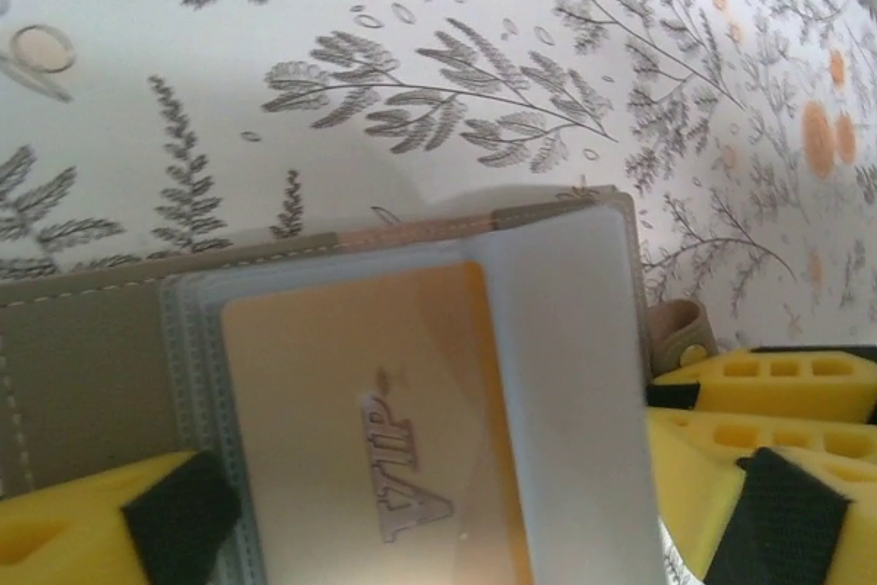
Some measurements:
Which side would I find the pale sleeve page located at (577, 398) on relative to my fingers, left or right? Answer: The answer is right.
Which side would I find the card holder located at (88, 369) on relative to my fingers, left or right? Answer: The answer is left.
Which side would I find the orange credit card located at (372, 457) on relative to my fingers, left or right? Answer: The answer is left.
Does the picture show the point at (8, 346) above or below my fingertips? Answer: The point at (8, 346) appears above the fingertips in the picture.
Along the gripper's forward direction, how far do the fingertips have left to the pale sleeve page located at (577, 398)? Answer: Approximately 4.5 centimeters.
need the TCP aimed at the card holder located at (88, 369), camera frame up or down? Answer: Up, in the camera frame.
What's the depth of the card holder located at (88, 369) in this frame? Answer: Estimated at 9.0 centimeters.
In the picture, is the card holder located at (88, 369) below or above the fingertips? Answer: In the picture, the card holder located at (88, 369) is above the fingertips.
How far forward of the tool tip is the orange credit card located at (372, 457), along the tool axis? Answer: The orange credit card located at (372, 457) is 1.1 centimeters ahead.
